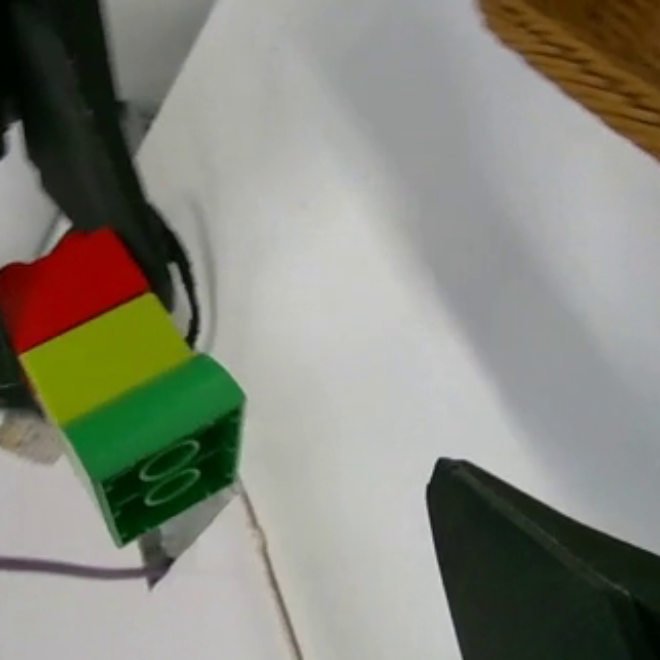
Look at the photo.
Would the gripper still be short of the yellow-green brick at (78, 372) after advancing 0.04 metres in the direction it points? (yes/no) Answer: no
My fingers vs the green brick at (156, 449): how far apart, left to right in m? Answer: 0.009 metres to the left
